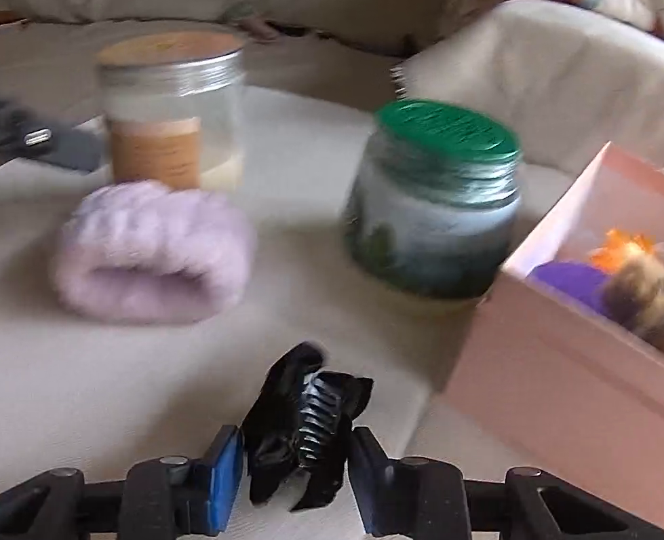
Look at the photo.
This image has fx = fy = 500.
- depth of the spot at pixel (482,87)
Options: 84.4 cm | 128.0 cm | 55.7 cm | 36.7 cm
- 36.7 cm
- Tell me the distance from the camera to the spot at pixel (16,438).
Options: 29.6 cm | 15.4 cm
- 15.4 cm
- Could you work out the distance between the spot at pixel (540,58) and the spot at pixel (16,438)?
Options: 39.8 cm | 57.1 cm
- 39.8 cm
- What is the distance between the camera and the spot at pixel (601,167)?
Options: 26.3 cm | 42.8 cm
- 26.3 cm
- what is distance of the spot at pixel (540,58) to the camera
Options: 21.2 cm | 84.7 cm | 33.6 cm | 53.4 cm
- 33.6 cm
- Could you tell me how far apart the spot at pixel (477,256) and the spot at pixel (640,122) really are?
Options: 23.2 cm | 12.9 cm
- 23.2 cm
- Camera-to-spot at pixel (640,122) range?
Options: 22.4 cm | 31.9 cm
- 31.9 cm
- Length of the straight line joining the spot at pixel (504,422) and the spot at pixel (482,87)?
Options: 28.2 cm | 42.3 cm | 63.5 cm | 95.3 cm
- 28.2 cm
